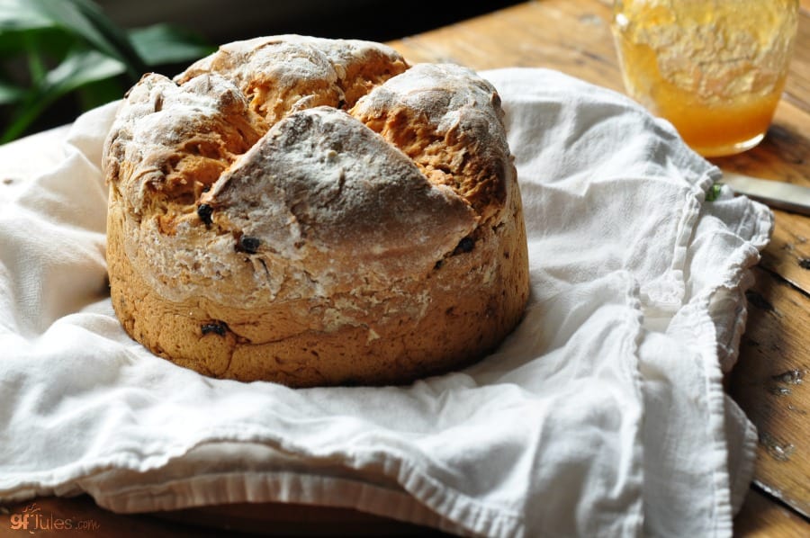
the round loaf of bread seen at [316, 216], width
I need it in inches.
I'd estimate 7.7 inches.
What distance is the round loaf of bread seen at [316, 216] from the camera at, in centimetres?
I'd say 65.8 centimetres.
